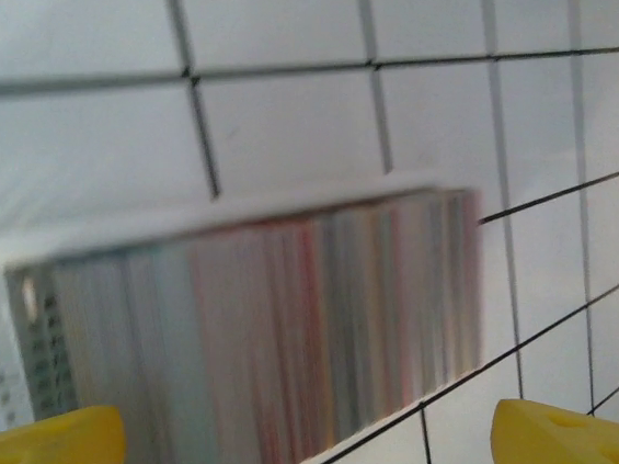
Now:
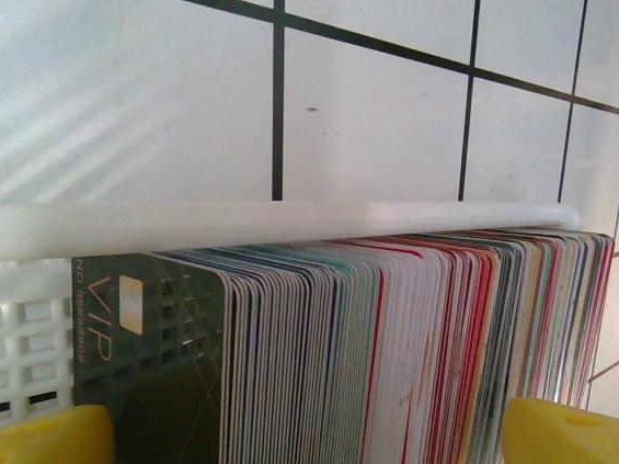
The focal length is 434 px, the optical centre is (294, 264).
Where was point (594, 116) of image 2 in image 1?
[523, 66]
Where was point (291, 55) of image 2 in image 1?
[206, 100]
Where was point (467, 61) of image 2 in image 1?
[363, 59]
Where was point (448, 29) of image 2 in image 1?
[340, 39]
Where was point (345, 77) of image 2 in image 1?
[254, 103]
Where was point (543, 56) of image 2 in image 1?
[447, 31]
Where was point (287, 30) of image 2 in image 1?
[198, 84]
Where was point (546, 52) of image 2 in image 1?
[449, 26]
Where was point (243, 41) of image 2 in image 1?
[166, 102]
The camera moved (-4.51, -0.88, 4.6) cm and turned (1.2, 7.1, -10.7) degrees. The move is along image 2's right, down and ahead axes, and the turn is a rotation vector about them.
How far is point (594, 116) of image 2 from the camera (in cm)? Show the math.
In image 1: (523, 66)
Lens distortion: small
Corrected for the turn = (523, 66) rotated by (-1.2, -7.1, 10.7) degrees = (486, 126)
Parallax in x = 486 - 594 = -108 px
Pixels from centre = 486 - 294 = 192 px
Depth = (focal length * move right - pixels from centre * move ahead) / parallax = (434 * (-4.51) - 192 * 4.6) / (-108) = (-1957.34 - 883.2) / (-108) = -2840.54 / (-108) = 26.3 cm
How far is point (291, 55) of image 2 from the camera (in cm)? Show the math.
In image 1: (206, 100)
Lens distortion: small
Corrected for the turn = (206, 100) rotated by (-1.2, -7.1, 10.7) degrees = (182, 87)
Parallax in x = 182 - 291 = -109 px
Pixels from centre = 182 - 294 = -112 px
Depth = (focal length * move right - pixels from centre * move ahead) / parallax = (434 * (-4.51) - (-112) * 4.6) / (-109) = (-1957.34 - (-515.2)) / (-109) = -1442.14 / (-109) = 13.2 cm
